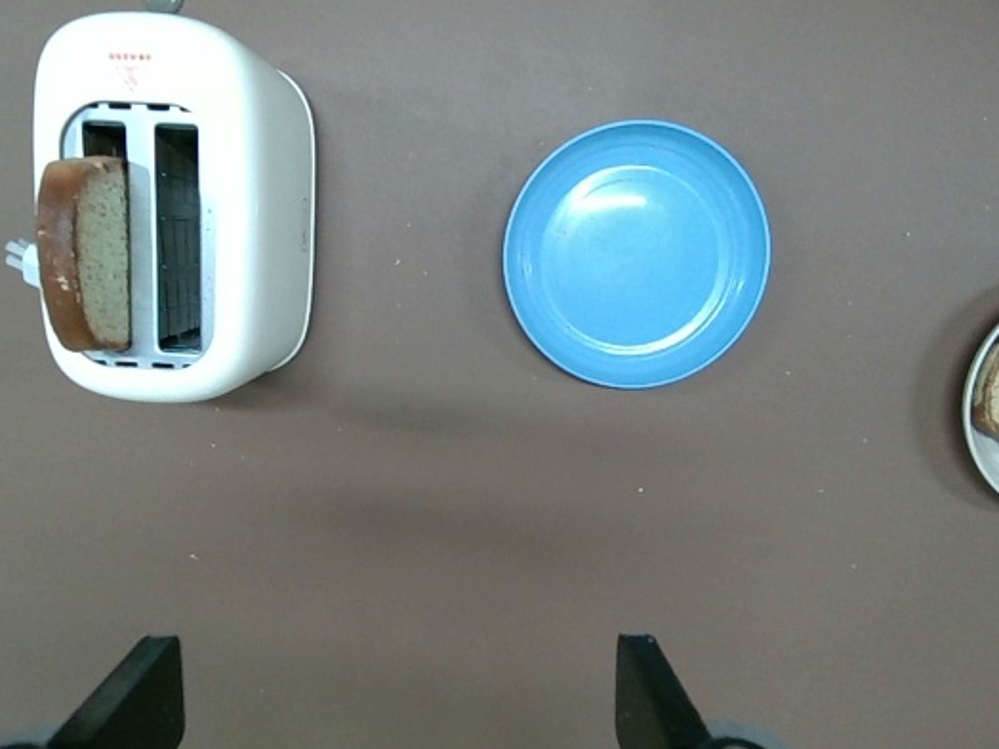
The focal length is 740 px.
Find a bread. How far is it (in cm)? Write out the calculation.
Position in the image: (84, 191)
Edge pixels: (81, 159), (85, 349)
Size in the image = sqrt((85 - 81)^2 + (349 - 159)^2) = 190 px
Real size: about 9.8 cm
Depth = focal length * real size / size in the image = 740 * 9.8 / 190 = 38.2 cm
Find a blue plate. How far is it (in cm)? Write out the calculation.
Position in the image: (635, 258)
Edge pixels: (540, 350), (732, 158)
Size in the image = sqrt((732 - 540)^2 + (350 - 158)^2) = 272 px
Real size: about 19.6 cm
Depth = focal length * real size / size in the image = 740 * 19.6 / 272 = 53.3 cm
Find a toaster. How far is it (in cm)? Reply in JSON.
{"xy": [151, 88], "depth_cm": 40.4}
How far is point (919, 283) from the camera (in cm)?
56.9
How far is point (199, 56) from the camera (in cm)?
40.2
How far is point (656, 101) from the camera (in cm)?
55.0
